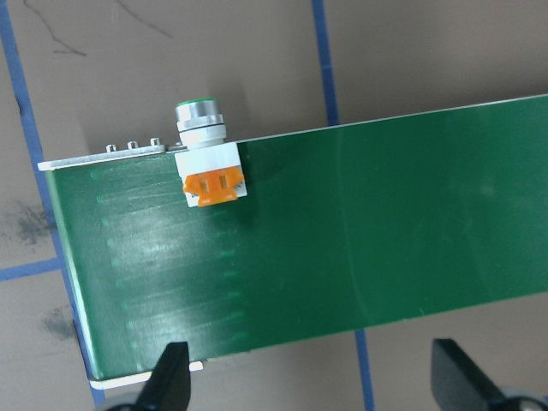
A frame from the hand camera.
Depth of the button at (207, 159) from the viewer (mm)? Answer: about 251 mm
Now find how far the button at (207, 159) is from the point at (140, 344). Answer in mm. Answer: about 138 mm
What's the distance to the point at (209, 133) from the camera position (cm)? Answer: about 25.4 cm
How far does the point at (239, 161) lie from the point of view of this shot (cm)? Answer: about 25.4 cm
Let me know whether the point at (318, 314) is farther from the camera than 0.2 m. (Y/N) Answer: Y
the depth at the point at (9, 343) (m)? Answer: about 0.335 m
